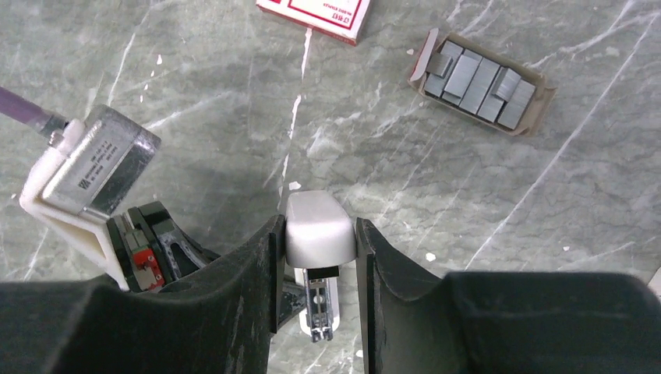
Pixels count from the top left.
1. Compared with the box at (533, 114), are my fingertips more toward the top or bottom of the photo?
bottom
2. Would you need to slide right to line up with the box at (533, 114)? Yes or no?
yes
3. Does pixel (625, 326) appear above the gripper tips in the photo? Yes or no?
no
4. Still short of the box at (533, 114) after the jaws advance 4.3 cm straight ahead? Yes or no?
yes
